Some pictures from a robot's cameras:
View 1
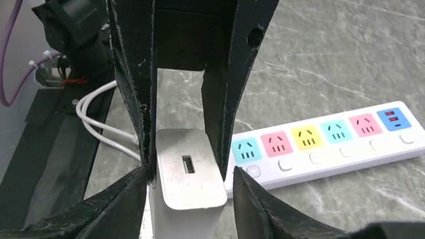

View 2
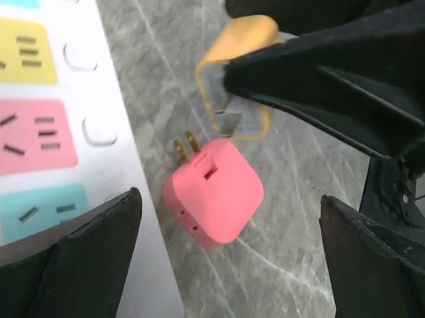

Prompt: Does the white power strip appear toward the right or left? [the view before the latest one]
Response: right

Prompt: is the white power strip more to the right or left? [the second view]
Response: left

